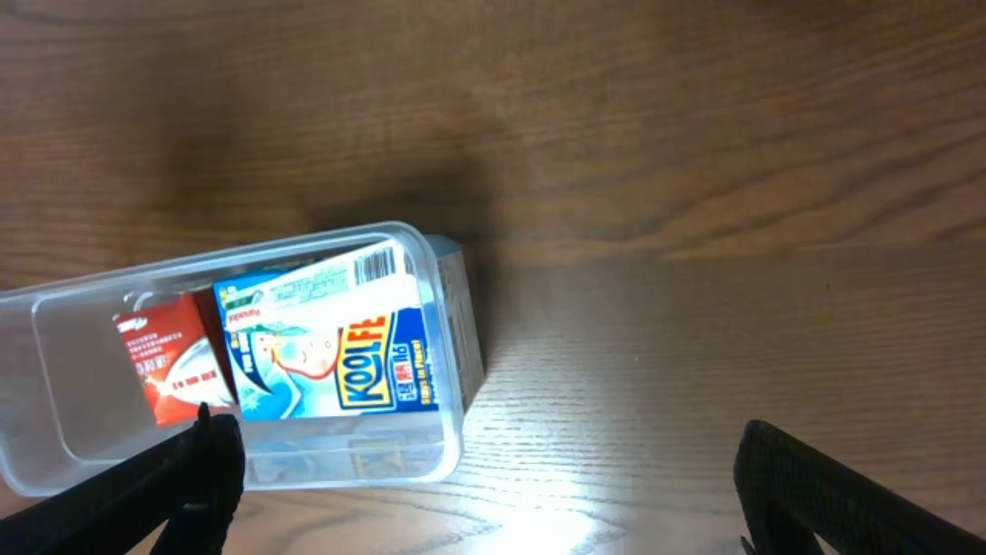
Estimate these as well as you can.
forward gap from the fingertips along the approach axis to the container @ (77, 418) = 20.8 cm.
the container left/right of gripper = Left.
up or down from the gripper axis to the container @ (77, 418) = Down.
